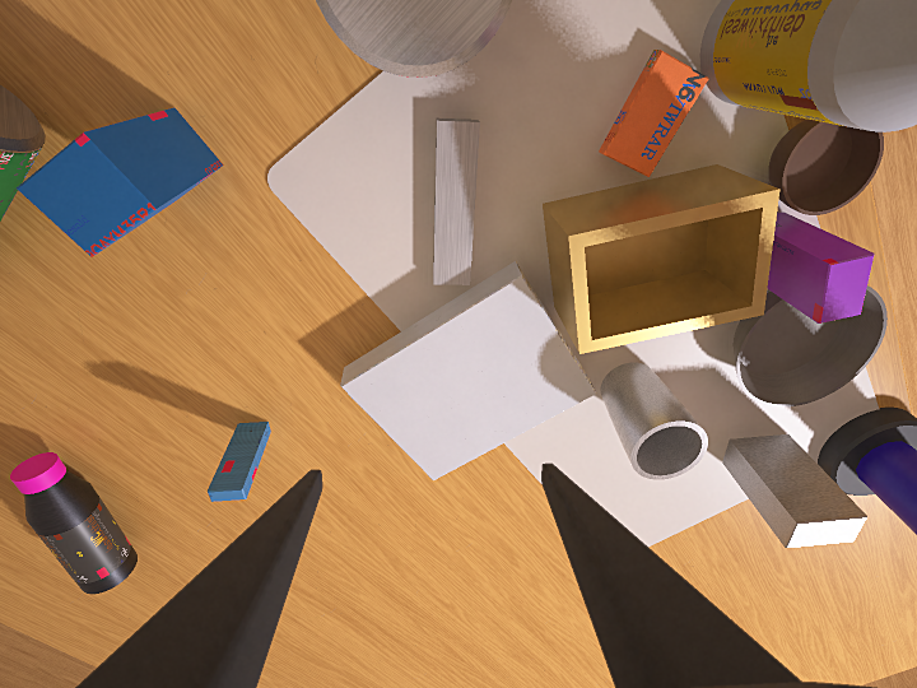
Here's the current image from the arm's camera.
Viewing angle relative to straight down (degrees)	31
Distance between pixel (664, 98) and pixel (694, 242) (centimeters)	9.7
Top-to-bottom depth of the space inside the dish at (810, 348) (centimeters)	2.5
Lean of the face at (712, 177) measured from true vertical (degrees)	0
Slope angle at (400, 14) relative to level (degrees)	0
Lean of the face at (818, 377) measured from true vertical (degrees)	25
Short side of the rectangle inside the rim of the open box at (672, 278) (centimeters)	6.1
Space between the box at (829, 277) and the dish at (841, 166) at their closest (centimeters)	0.5
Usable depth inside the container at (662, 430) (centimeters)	7.1
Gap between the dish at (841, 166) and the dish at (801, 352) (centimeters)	4.8
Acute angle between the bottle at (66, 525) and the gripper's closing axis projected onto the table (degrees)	84
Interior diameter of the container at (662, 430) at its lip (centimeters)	4.5
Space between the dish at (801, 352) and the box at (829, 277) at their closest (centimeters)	0.8
